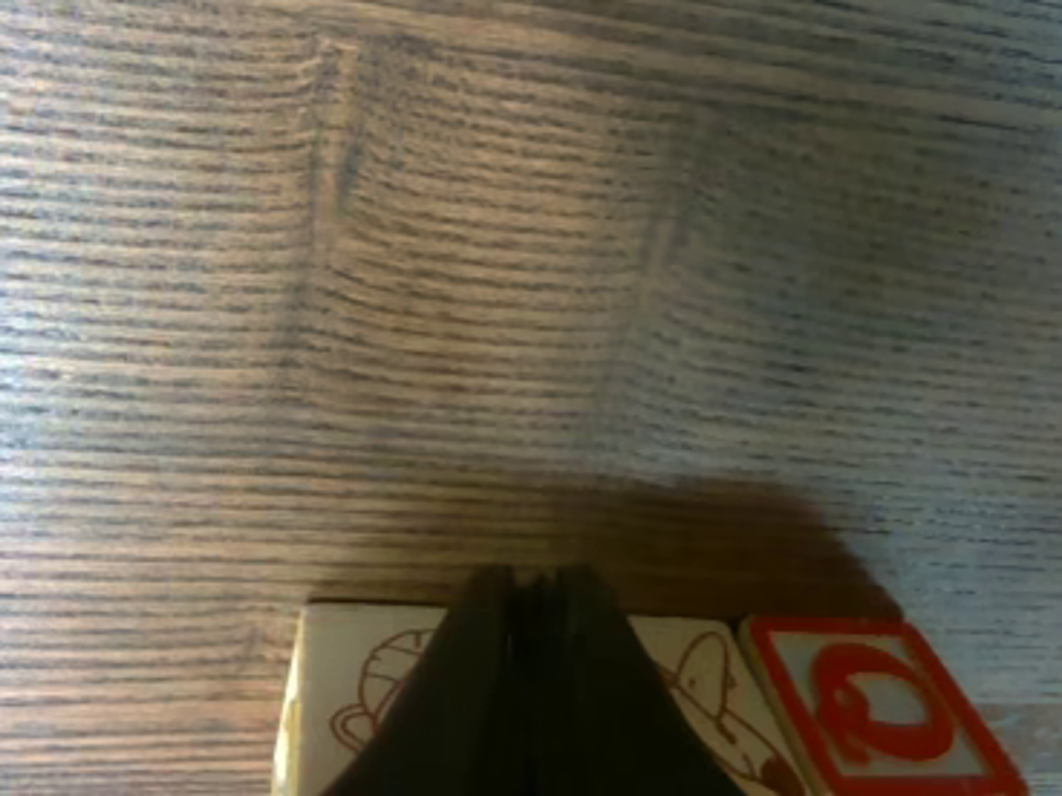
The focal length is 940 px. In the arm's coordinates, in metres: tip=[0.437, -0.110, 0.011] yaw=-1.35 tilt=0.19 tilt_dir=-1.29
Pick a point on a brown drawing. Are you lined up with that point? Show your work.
Brown drawing: pixel (365, 679)
Spot straight below the gripper: (503, 476)
Gap right in the image ≈ -0.018 m
Gap up in the image ≈ -0.018 m
Image right, in the arm's axes = (cos(yaw), sin(yaw)) = (cos(-1.35), sin(-1.35)) = (0.219, -0.976)
Image up, in the arm's axes = (-sin(yaw), cos(yaw)) = (0.976, 0.219)
Move = gap right × image right + gap up × image up = -0.018 × (0.219, -0.976) + (-0.018) × (0.976, 0.219) = (-0.022, 0.014) m
New position = tip + move = (0.437, -0.110) + (-0.022, 0.014) = (0.415, -0.096) m
Distance to move = √((-0.022)² + 0.014²) = 0.026 m
Lined up (within 0.02 m)? 0.026 ≥ 0.02, so no
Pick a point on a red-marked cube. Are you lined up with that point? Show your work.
Red-marked cube: pixel (875, 710)
Spot straight below the gripper: (503, 476)
Gap right in the image ≈ 0.048 m
Gap up in the image ≈ -0.034 m
Image right, in the arm's axes = (cos(yaw), sin(yaw)) = (cos(-1.35), sin(-1.35)) = (0.219, -0.976)
Image up, in the arm's axes = (-sin(yaw), cos(yaw)) = (0.976, 0.219)
Move = gap right × image right + gap up × image up = 0.048 × (0.219, -0.976) + (-0.034) × (0.976, 0.219) = (-0.023, -0.054) m
New position = tip + move = (0.437, -0.110) + (-0.023, -0.054) = (0.414, -0.164) m
Distance to move = √((-0.023)² + (-0.054)²) = 0.059 m
Lined up (within 0.02 m)? 0.059 ≥ 0.02, so no
